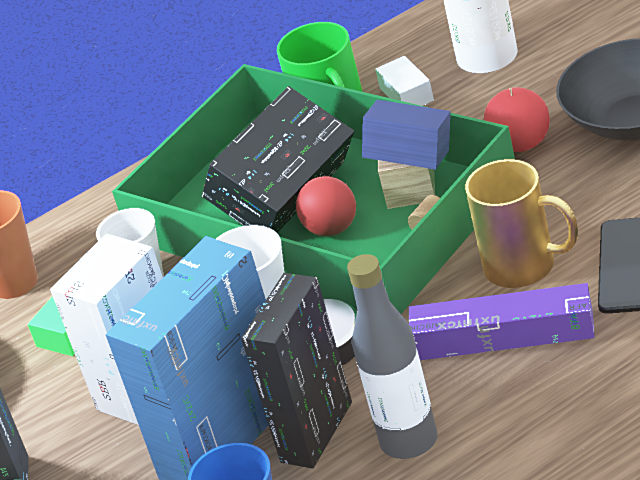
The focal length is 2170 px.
Prompt: What depth does the camera see the mug at 514,223 at? No need to be exact. Use a full sentence.
Response: Looking through the camera, the mug at 514,223 is about 228 cm away.

Prompt: I want to know how far the block at 406,134 is from the camera. No need to be exact. Use a full sentence.
Response: The block at 406,134 sits 242 cm from the camera.

Prompt: Depth reading at the box at 502,321? No need to be exact. Use a full sentence.
Response: The box at 502,321 is at a depth of 224 cm.

Prompt: Compute the depth of the point at 185,163 in camera coordinates. No need to be exact. Use a full sentence.
Response: The point at 185,163 has a depth from the camera of 259 cm.

Prompt: does the camera sit more than 200 cm from the point at 580,194
Response: yes

Prompt: Please tell me the depth of the point at 199,125 as seen from the camera. No need to be exact. Use a full sentence.
Response: The z-distance from the camera to the point at 199,125 is 259 cm.

